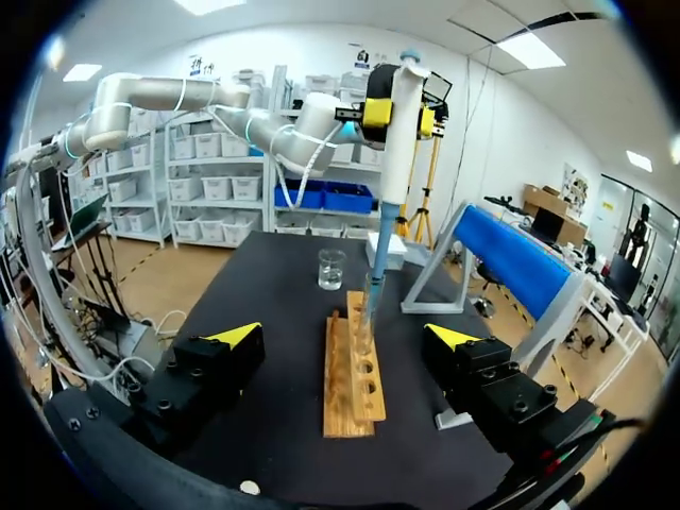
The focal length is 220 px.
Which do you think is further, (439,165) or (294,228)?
(439,165)

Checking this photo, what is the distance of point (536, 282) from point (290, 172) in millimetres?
2412

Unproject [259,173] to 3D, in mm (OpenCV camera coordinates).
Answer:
(-910, -802, 2194)

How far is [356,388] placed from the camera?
22.7cm

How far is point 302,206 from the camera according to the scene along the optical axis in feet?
6.087

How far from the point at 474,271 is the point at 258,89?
9.343 feet

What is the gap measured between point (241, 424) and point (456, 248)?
2.961 meters

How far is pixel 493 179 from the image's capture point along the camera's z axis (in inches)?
93.67

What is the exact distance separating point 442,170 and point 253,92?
7.056 ft

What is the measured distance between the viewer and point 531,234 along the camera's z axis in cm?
145.6

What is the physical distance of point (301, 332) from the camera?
40.7cm

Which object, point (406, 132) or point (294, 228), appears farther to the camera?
point (294, 228)

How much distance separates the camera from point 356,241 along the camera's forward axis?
0.824 metres

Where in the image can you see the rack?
(352, 371)

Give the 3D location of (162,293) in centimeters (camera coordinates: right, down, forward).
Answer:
(-150.6, 37.4, 136.7)

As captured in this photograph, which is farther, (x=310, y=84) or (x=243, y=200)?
(x=243, y=200)

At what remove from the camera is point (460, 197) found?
247.5 centimetres

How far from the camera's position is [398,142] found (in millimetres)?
169
